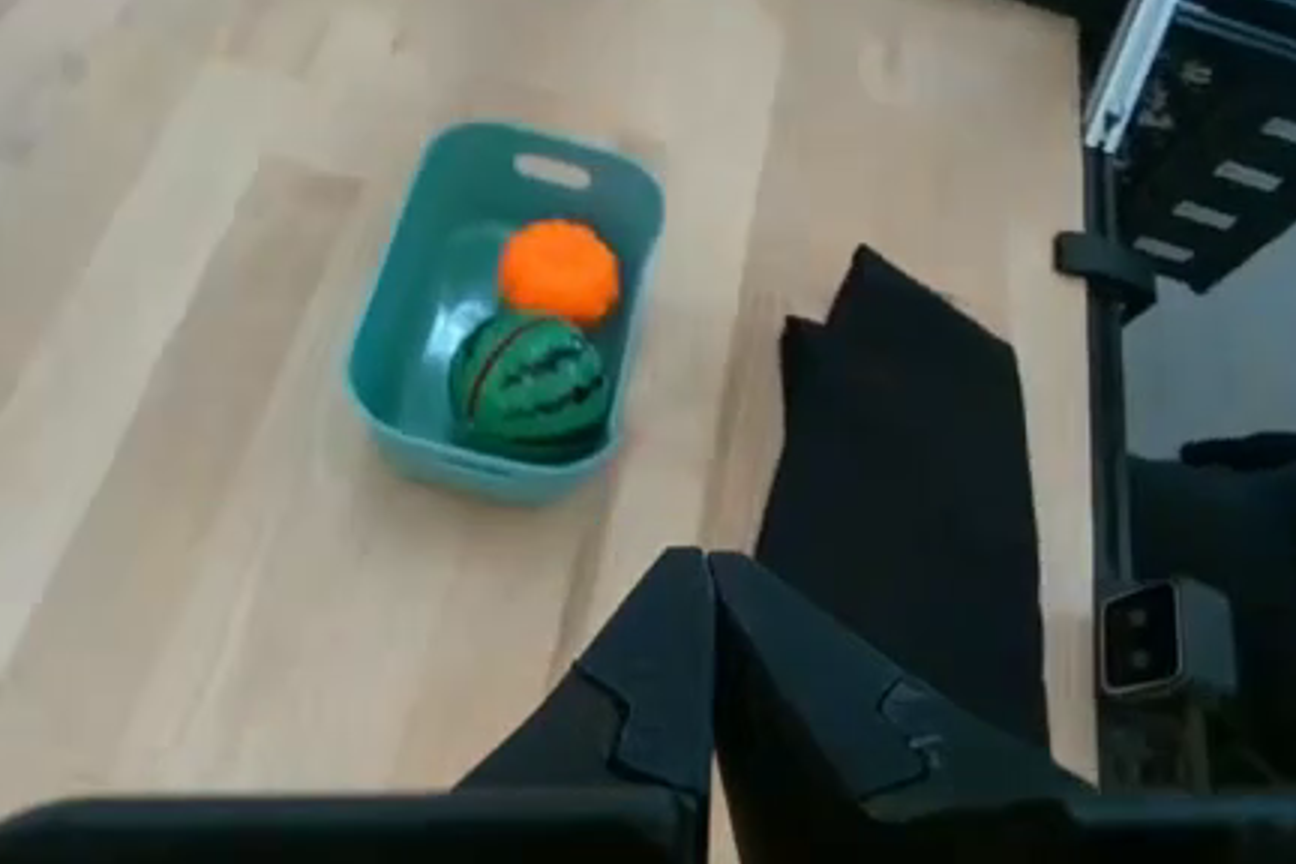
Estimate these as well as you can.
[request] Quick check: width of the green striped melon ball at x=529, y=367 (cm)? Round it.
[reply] Maybe 6 cm.
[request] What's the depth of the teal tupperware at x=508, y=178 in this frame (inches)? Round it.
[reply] The teal tupperware at x=508, y=178 sits about 17 in away.
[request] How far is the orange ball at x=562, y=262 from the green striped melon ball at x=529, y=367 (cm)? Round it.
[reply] Around 7 cm.
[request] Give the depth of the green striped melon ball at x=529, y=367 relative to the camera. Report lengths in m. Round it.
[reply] 0.37 m from the camera.
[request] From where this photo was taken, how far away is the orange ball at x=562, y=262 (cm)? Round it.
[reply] Approximately 42 cm.
